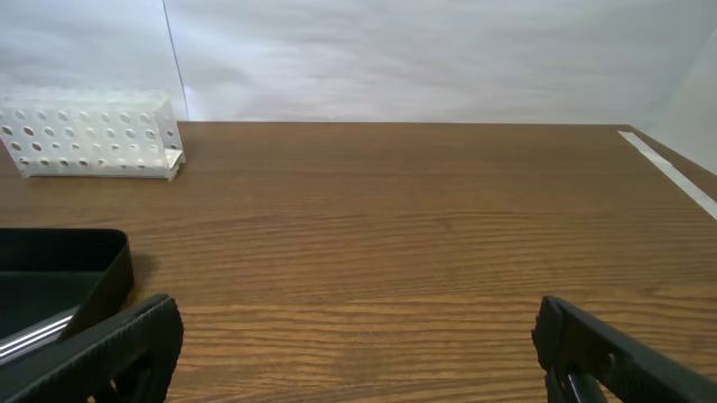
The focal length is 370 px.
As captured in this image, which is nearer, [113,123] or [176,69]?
[113,123]

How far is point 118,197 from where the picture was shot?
41.6 cm

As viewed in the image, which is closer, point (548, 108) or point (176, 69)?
point (176, 69)

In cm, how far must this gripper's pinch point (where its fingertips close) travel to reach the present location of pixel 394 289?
23.2

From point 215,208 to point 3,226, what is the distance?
0.20 m

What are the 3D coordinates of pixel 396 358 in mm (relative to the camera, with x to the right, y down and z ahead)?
(27, 113, 268)

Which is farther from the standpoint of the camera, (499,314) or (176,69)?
(176,69)

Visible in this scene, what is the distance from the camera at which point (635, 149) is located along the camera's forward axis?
589mm

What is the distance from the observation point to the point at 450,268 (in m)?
0.35

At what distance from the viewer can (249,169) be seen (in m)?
0.48

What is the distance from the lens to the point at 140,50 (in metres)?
0.53

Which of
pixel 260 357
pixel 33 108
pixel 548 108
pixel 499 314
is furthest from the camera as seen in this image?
pixel 548 108

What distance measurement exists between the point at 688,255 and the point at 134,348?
0.50 metres

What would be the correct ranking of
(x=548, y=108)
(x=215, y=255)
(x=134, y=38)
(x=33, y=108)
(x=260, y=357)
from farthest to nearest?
(x=548, y=108) → (x=134, y=38) → (x=33, y=108) → (x=215, y=255) → (x=260, y=357)

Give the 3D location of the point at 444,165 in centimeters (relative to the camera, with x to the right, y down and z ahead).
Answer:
(12.0, -5.7, 51.6)

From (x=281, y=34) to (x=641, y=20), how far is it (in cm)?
55.8

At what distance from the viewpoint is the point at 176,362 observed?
0.09 meters

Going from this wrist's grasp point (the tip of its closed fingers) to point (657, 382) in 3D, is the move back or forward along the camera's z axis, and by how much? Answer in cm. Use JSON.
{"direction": "back", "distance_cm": 4.0}

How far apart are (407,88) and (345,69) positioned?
10.6cm

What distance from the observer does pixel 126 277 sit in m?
0.29

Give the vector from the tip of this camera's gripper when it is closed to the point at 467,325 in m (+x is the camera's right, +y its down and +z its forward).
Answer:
(0.088, 0.068, 0.198)

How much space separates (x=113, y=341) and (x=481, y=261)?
1.093 ft

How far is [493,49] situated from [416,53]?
124mm

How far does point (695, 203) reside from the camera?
0.47 m

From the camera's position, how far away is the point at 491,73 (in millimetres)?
597

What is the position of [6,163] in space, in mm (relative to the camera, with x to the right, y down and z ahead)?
(-449, -53, 462)

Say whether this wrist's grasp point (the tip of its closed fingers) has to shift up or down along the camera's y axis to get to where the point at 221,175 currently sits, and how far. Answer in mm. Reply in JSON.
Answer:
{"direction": "up", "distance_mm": 67}
